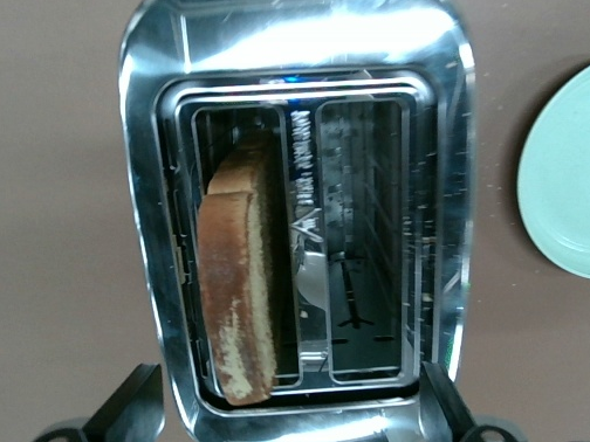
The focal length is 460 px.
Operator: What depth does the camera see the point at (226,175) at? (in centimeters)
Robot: 19.8
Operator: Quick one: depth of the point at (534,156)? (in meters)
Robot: 0.362
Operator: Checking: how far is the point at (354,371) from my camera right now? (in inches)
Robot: 9.3
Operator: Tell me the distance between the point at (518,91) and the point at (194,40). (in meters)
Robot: 0.289
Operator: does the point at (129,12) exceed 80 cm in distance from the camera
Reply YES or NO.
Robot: NO
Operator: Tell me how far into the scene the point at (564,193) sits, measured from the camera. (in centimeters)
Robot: 37.8
